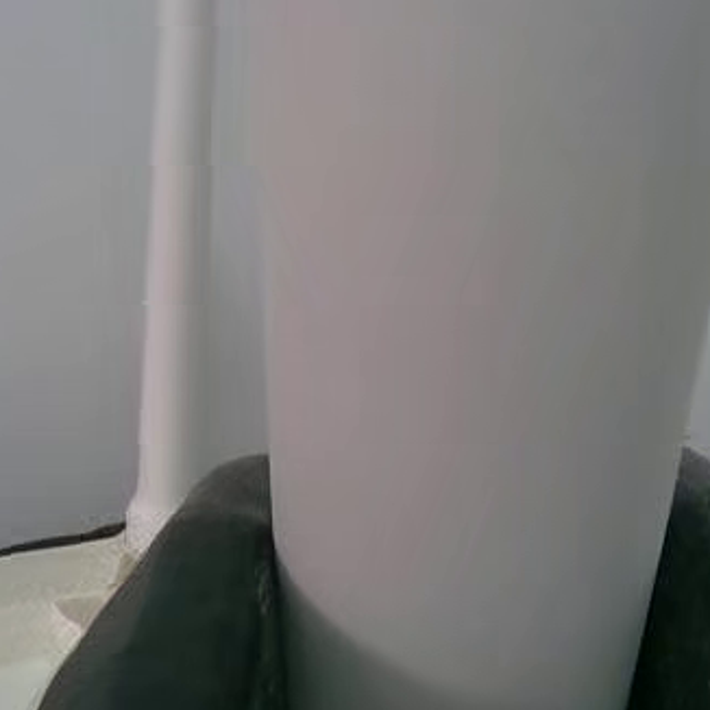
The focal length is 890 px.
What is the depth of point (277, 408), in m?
0.068
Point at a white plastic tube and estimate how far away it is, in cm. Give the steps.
Pixel: (181, 175)
Opposite edges: (150, 218), (209, 222)
Size in the image = sqrt((209 - 150)^2 + (222 - 218)^2) = 59 px
True size: about 2.8 cm
Distance from the camera = focal length * true size / size in the image = 890 * 2.8 / 59 = 42.2 cm
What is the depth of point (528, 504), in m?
0.061
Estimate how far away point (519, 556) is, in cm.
6.2
